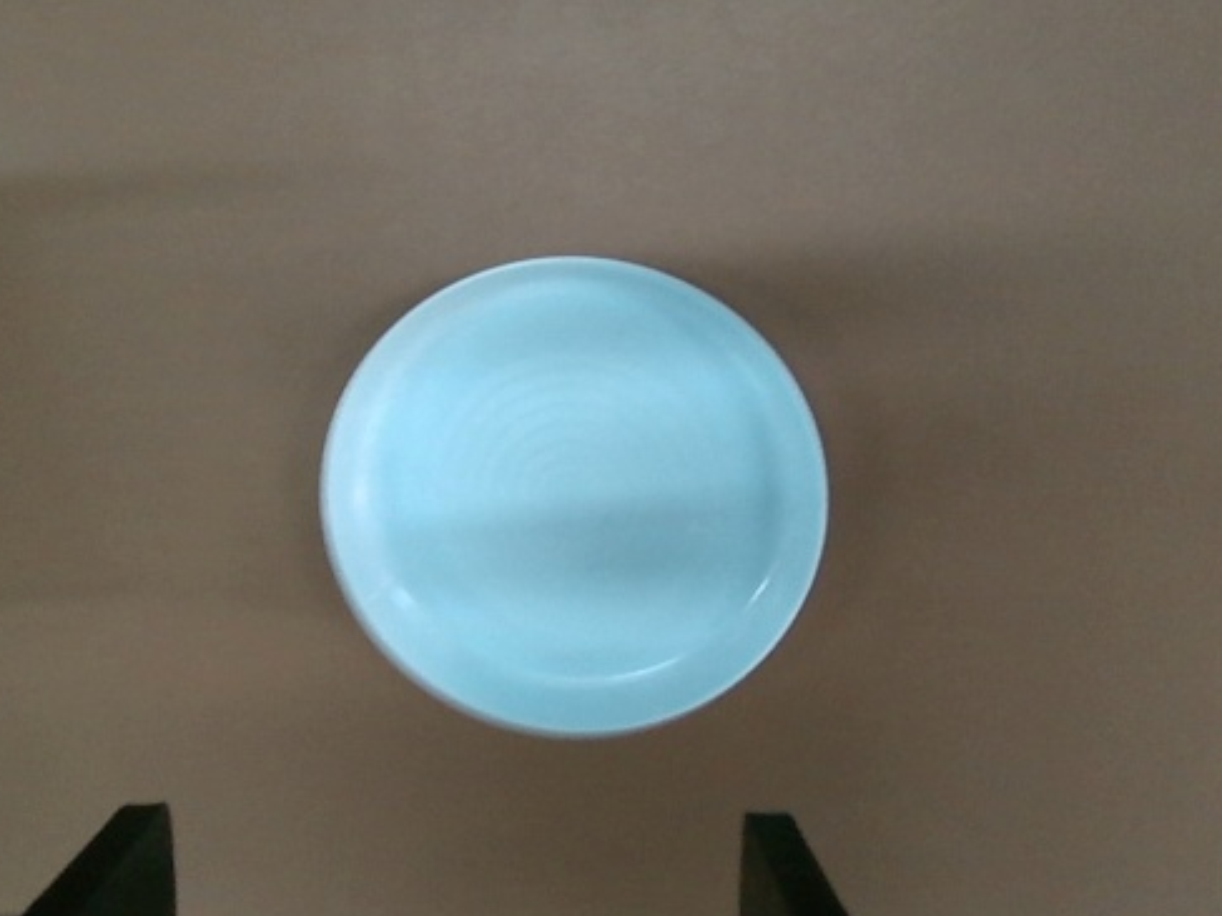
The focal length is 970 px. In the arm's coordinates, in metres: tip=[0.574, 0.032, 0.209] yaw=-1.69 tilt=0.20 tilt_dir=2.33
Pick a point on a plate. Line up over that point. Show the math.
Plate: at (570, 498)
Going straight down, the gripper lands at: (568, 494)
Offset right in the picture ≈ 0.001 m
Offset up in the picture ≈ -0.002 m
Picture right, in the arm's axes = (cos(yaw), sin(yaw)) = (cos(-1.69), sin(-1.69)) = (-0.119, -0.993)
Picture up, in the arm's axes = (-sin(yaw), cos(yaw)) = (0.993, -0.119)
Move = offset right × picture right + offset up × picture up = 0.001 × (-0.119, -0.993) + (-0.002) × (0.993, -0.119) = (-0.002, -0.001) m
New position = tip + move = (0.574, 0.032) + (-0.002, -0.001) = (0.572, 0.031) m
Distance to move = √((-0.002)² + (-0.001)²) = 0.002 m
Lined up already (within 0.02 m)? 0.002 < 0.02, so yes
